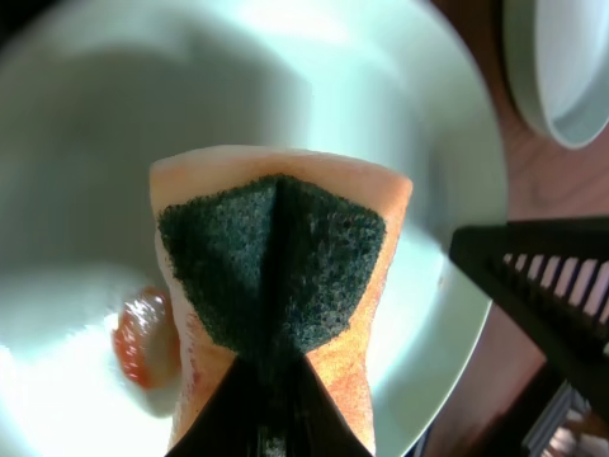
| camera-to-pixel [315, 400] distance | 7.0 centimeters |
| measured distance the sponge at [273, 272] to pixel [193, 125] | 6.2 centimeters |
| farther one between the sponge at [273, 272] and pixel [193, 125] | Pixel [193, 125] |
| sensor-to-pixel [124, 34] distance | 10.3 centimeters |
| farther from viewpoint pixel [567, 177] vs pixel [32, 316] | Pixel [567, 177] |
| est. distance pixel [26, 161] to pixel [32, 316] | 4.1 centimeters |
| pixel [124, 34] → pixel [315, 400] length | 9.9 centimeters |
